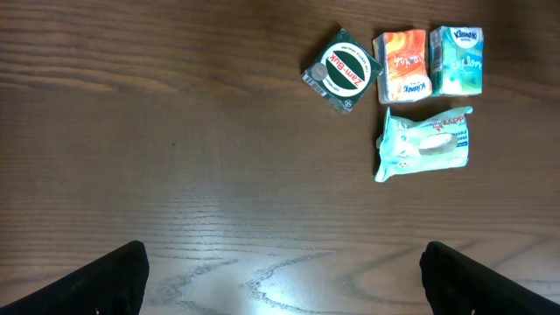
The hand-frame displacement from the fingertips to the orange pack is 124 mm to the right, 45 mm up and 250 mm forward.
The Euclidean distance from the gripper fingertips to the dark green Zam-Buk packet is 247 mm.
